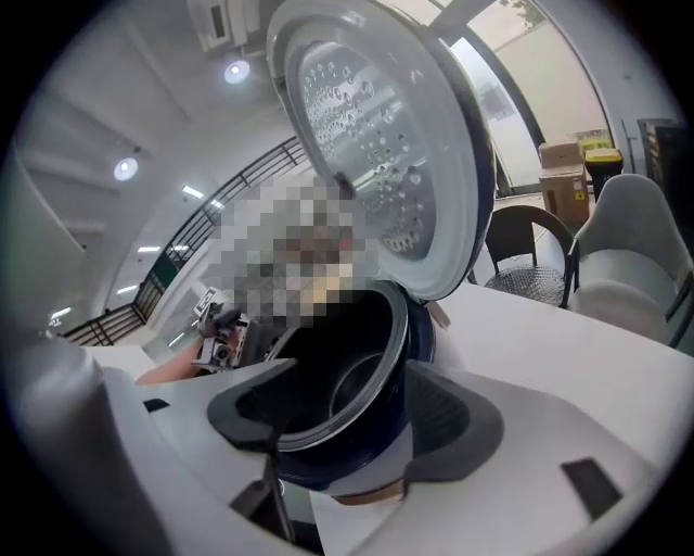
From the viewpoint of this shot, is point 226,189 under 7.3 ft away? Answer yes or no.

no

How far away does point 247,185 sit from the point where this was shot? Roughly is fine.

12 ft

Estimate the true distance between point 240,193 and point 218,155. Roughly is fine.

5 ft

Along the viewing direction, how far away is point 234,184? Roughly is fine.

12 ft

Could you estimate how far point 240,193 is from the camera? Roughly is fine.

12 ft

